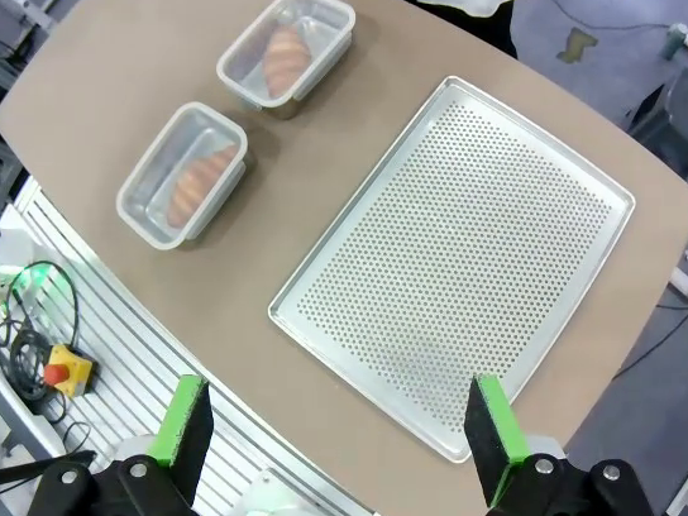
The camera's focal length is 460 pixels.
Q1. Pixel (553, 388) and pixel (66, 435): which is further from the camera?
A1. pixel (66, 435)

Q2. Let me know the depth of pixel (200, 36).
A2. roughly 680 mm

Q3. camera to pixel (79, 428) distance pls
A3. roughly 751 mm

